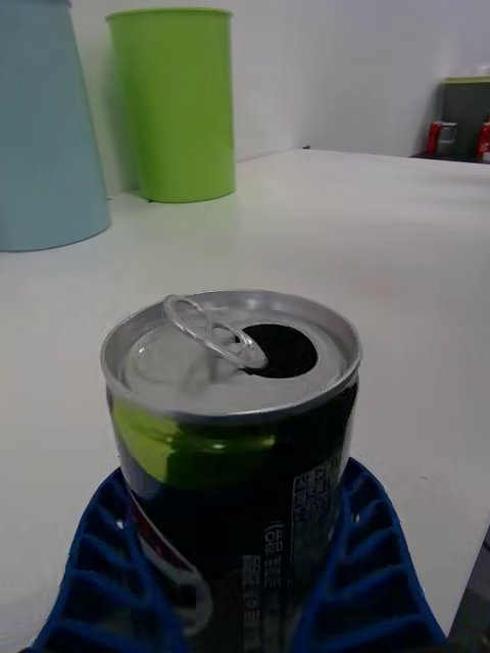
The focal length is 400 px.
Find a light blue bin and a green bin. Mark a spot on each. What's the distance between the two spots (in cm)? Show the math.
Light blue bin: at (50, 166), depth ≈ 40.8 cm
Green bin: at (176, 80), depth ≈ 49.7 cm
Offset in the image plane ≈ 18.4 cm
Depth offset = 49.7 − 40.8 = 8.9 cm
Straight-line distance = √(offset in the image plane² + depth offset²) = √(18.4² + 8.9²) = 20.4 cm
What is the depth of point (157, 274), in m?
0.37
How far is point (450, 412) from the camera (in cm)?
20.5
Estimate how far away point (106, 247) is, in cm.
43.7
